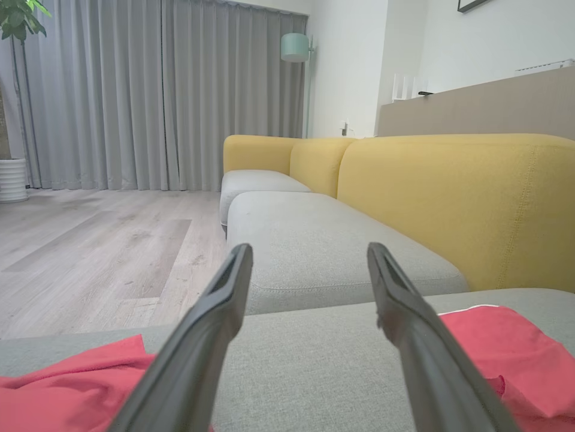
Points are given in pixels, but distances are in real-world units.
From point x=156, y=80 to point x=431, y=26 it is 9 ft.
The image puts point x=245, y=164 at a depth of 9 ft.
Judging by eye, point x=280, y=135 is 12 ft from the camera.
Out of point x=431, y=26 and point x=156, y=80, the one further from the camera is point x=156, y=80.
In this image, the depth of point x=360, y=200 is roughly 5 ft.
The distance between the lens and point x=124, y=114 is 11 ft.
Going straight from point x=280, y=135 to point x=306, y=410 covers 12 ft.
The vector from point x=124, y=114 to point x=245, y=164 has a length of 5 ft.
